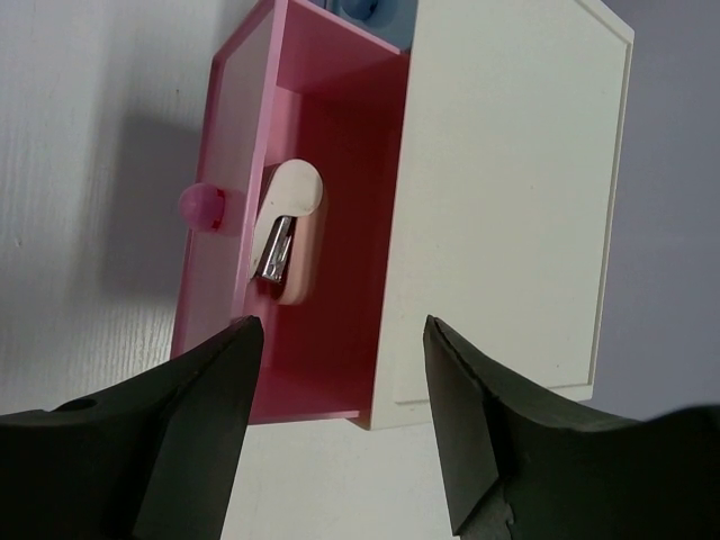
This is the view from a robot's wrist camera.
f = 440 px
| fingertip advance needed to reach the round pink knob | 0.04m |
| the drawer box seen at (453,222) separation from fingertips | 0.07m |
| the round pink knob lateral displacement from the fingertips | left by 0.05m |
